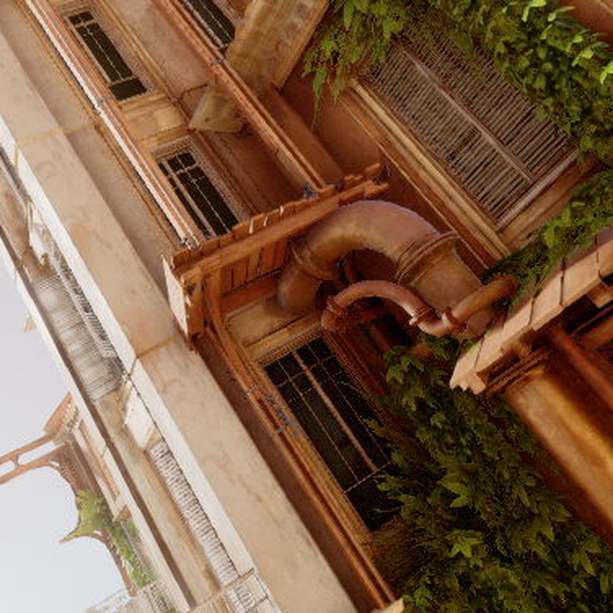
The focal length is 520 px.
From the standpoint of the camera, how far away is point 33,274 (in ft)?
29.8

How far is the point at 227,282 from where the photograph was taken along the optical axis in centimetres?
627

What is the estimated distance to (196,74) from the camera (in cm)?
890

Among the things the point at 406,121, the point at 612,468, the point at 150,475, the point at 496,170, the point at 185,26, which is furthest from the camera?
the point at 150,475

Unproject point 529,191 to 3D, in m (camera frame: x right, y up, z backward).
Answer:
(2.31, 1.17, -5.75)

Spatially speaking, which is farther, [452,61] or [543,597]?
[452,61]

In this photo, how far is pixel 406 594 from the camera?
5274 millimetres

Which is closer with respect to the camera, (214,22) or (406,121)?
(406,121)

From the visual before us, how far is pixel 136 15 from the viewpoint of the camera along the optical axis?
369 inches

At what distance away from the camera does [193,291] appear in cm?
525

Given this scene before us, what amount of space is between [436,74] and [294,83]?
6.23 feet

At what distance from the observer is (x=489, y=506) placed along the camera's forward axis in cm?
556

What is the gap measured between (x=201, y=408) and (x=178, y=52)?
20.8ft

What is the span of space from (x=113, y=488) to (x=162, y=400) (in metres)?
14.2

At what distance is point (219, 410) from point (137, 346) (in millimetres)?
1305

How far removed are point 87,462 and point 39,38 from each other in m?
16.3

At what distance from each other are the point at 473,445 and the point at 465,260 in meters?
2.05

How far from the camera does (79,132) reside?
26.1 feet

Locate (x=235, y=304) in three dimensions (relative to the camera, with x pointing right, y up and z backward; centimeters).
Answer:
(-91, 1, -655)

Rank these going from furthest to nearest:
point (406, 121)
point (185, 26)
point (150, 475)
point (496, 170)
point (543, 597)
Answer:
point (150, 475) → point (185, 26) → point (406, 121) → point (496, 170) → point (543, 597)

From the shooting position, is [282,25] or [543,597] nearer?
[543,597]

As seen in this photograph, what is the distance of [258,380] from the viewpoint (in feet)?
21.6

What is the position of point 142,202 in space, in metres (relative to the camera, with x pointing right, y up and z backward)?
(-2.42, 1.49, -7.62)
